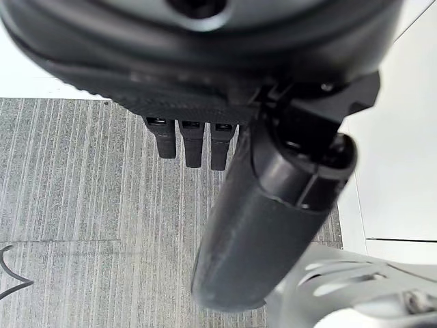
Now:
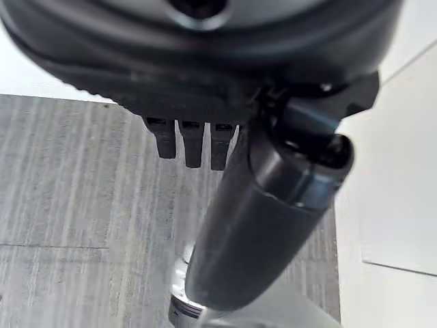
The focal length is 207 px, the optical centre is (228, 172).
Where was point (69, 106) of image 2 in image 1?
[71, 105]
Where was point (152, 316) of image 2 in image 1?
[165, 301]
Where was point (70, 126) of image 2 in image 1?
[74, 124]
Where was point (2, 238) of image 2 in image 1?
[16, 235]
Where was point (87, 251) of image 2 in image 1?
[99, 243]
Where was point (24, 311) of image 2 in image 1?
[41, 304]
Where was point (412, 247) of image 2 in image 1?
[414, 218]
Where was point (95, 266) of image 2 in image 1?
[107, 258]
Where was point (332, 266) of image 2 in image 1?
[337, 246]
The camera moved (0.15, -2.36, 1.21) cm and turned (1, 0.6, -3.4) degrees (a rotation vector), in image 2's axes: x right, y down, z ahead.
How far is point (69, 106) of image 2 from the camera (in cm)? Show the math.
In image 1: (71, 105)
Lens distortion: small
With the camera's turn undone = (71, 105) rotated by (-1, -0.6, 3.4) degrees = (73, 99)
Disparity in y = 99 - 106 = -7 px, too small to triangulate
Estimated depth ≈ 59.0 cm
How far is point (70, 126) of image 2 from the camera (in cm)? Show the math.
In image 1: (74, 124)
Lens distortion: small
With the camera's turn undone = (74, 124) rotated by (-1, -0.6, 3.4) degrees = (74, 118)
Disparity in y = 118 - 126 = -8 px, too small to triangulate
Estimated depth ≈ 57.9 cm
